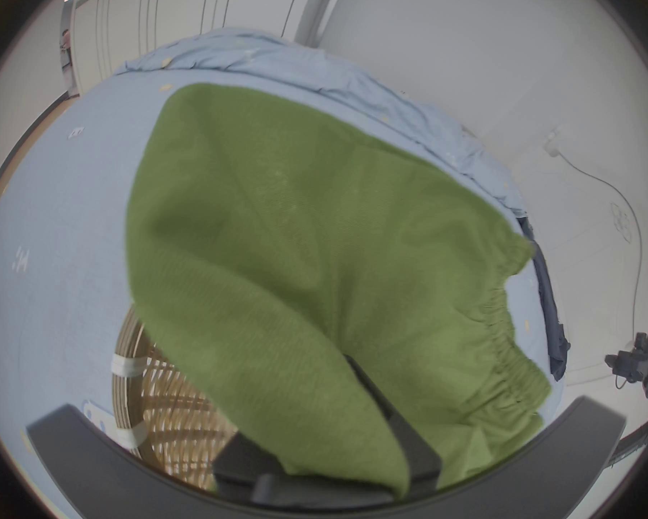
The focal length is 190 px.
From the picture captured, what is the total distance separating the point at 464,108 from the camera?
0.981 m

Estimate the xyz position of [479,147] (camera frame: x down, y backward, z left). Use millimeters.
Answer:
(-445, -537, -625)

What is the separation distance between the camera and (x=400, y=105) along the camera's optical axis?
0.390 meters

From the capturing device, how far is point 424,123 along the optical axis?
1.347ft

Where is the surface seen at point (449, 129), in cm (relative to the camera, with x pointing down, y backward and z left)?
(-44.8, -48.2, -43.4)

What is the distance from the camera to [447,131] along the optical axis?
43.3 cm

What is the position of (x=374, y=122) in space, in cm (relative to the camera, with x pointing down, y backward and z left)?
(-33.2, -37.8, -12.2)

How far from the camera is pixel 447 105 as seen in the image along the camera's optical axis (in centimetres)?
100.2

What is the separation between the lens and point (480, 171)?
0.484 m

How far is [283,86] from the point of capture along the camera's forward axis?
32.2cm

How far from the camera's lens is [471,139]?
1.720 ft

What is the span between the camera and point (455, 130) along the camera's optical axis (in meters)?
0.498
